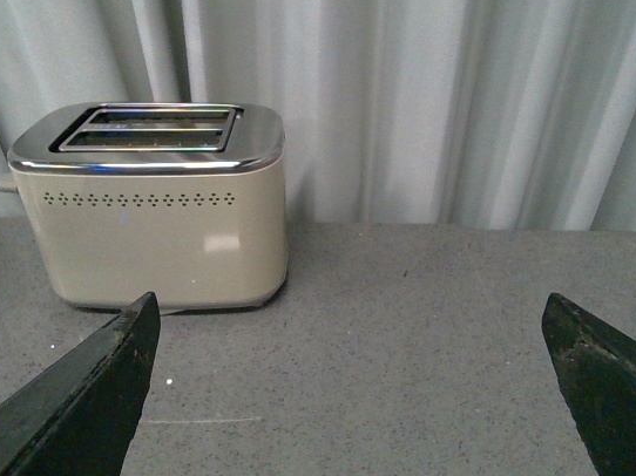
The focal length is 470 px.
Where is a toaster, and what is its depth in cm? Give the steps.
Location: (157, 197)
Opposite edges: (25, 208), (284, 208)
Apparent span = 284 - 25 = 259 px
True span ≈ 23.5 cm
Depth = focal length × true span / apparent span = 470 × 23.5 / 259 = 42.6 cm
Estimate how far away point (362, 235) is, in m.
0.620
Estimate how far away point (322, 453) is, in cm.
36.0
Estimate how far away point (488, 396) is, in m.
0.404
